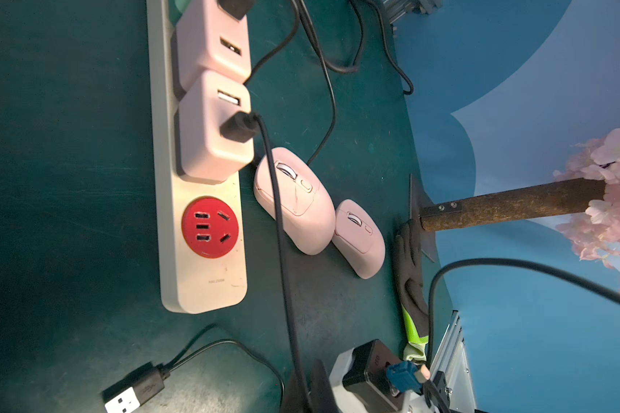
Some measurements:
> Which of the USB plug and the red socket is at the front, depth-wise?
The USB plug is closer.
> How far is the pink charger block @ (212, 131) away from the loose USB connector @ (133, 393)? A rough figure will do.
My estimate is 5 inches.
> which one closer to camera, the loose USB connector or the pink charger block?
That would be the pink charger block.
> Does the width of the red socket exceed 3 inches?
no
